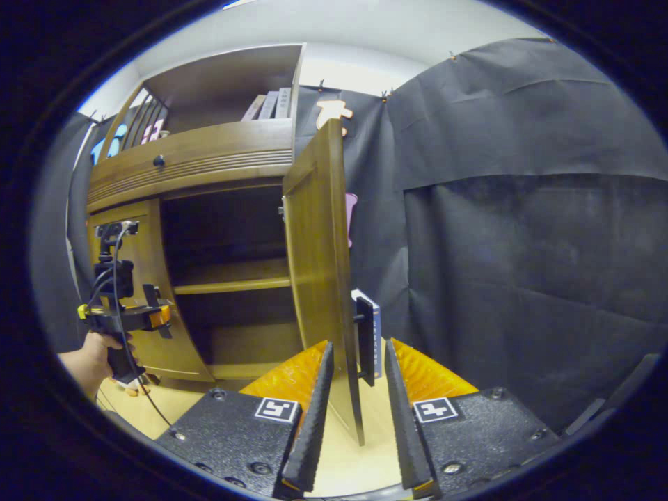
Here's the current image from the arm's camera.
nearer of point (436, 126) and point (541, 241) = point (541, 241)
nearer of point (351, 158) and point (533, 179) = point (533, 179)
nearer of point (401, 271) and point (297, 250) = point (297, 250)
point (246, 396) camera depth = 0.067 m
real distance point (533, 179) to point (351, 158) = 0.805 m
